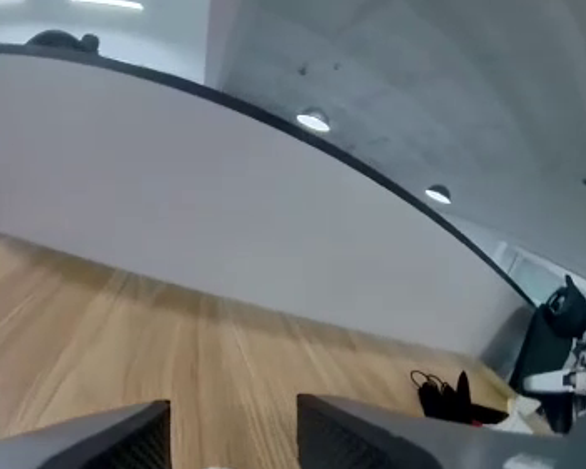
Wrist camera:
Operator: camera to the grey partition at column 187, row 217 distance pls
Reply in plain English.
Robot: From the look of it, the grey partition at column 187, row 217 is 30.2 centimetres from the camera.
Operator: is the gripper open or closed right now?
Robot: it's open
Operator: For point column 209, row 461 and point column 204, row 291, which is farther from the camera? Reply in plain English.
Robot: When point column 209, row 461 and point column 204, row 291 are compared by camera distance, the farther is point column 204, row 291.
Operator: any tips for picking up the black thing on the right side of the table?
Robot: go in slowly and grip it gently, keeping clear of the thin loops sticking up from it.
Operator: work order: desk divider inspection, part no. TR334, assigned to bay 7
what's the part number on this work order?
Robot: the part number is TR334.
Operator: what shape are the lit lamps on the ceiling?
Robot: round
